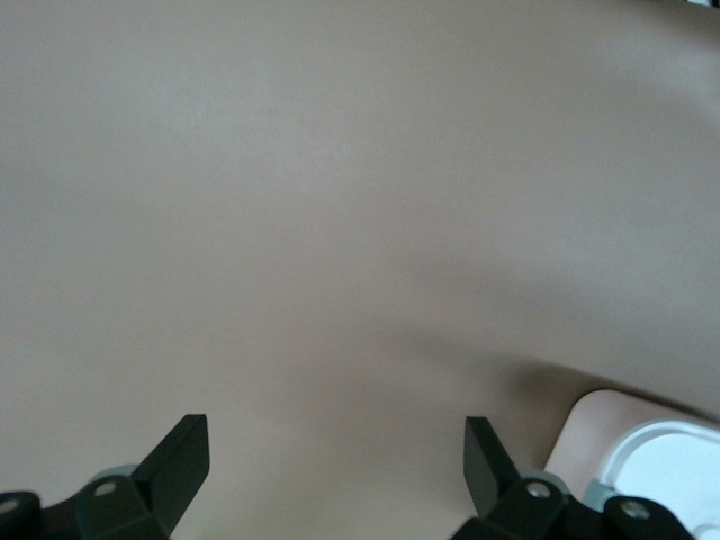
Camera distance of the box at column 676, row 450?
Answer:
About 17.2 inches
Camera distance of pixel column 570, row 250?
Answer:
About 21.9 inches
Camera distance of pixel column 534, row 412?
Answer:
About 23.5 inches
Camera distance of pixel column 596, row 187?
Answer:
About 21.4 inches
Camera distance of pixel column 672, row 71?
Answer:
About 20.4 inches
Camera distance of pixel column 479, row 80?
Answer:
About 20.6 inches
From the camera, how far is pixel column 512, row 191?
Answer:
About 21.5 inches
I want to know how far pixel column 389, row 246 is from the camera.
Answer:
About 22.1 inches
